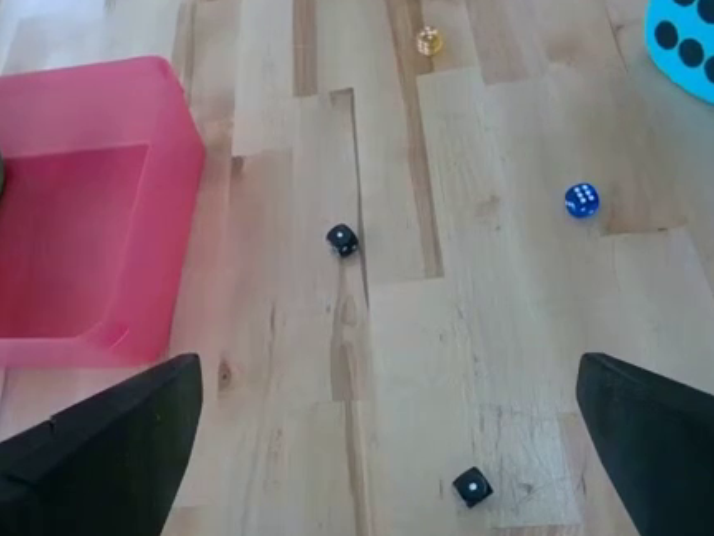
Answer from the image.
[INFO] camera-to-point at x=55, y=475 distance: 2.4 in
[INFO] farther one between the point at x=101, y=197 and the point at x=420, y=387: the point at x=101, y=197
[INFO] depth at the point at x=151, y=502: 3.3 in
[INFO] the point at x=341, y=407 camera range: 10.9 in
